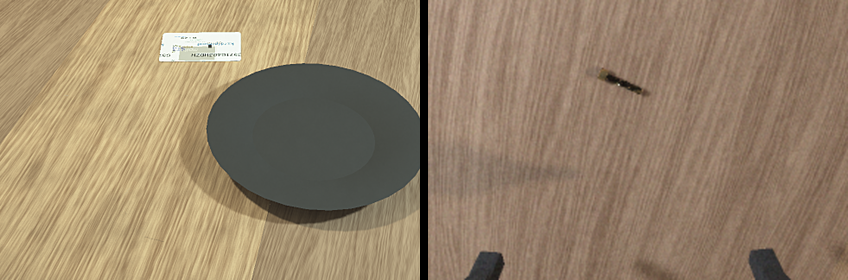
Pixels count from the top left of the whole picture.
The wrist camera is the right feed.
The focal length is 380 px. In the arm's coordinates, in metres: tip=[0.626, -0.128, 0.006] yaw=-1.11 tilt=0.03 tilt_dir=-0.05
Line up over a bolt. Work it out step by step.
Bolt: pixel (618, 81)
Spot straight below the gripper: (624, 177)
Gap right in the picture ≈ -0.002 m
Gap up in the picture ≈ 0.057 m
Picture right, in the arm's axes = (cos(yaw), sin(yaw)) = (cos(-1.11), sin(-1.11)) = (0.445, -0.896)
Picture up, in the arm's axes = (-sin(yaw), cos(yaw)) = (0.896, 0.445)
Move = gap right · picture right + gap up · picture up = -0.002 · (0.445, -0.896) + 0.057 · (0.896, 0.445) = (0.050, 0.027) m
Target = tip + move = (0.626, -0.128) + (0.050, 0.027) = (0.676, -0.101) m
Length of the move = √(0.050² + 0.027²) = 0.057 m
Lined up to begin with (within 0.02 m)? 0.057 ≥ 0.02, so no
